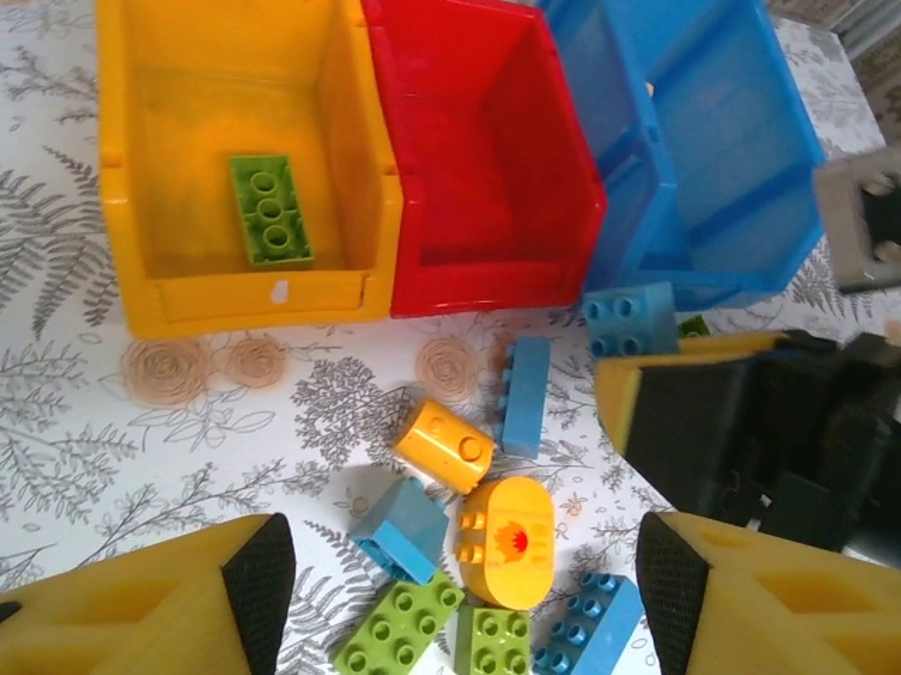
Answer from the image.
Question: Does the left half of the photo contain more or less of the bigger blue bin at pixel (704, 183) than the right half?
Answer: Less.

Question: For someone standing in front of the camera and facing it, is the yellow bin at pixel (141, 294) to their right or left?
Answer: Right.

